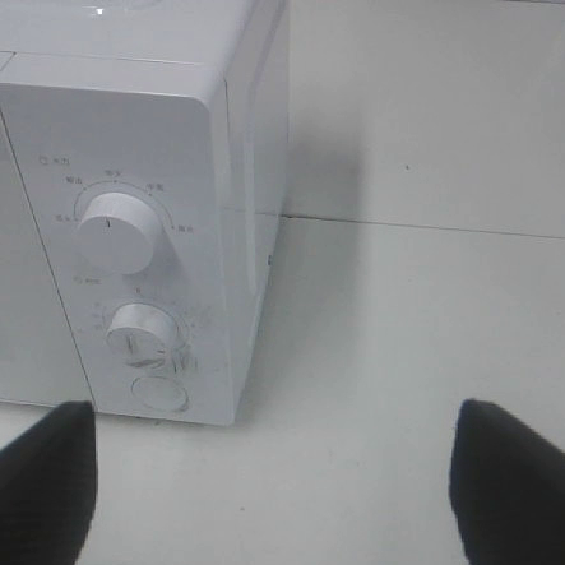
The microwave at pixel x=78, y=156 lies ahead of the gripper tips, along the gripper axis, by 19.3 centimeters.
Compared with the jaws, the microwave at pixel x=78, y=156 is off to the left.
